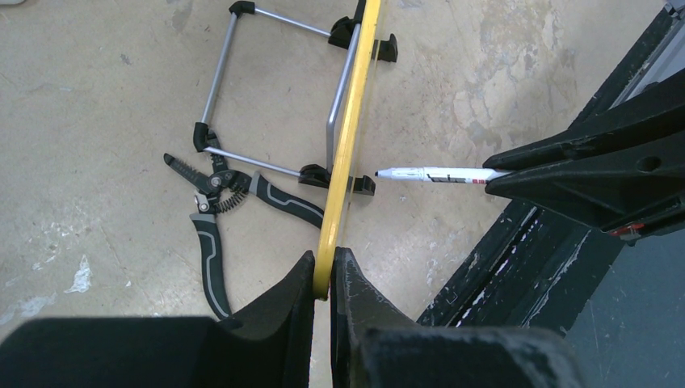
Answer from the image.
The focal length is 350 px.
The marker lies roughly 0.10 m from the fingertips.
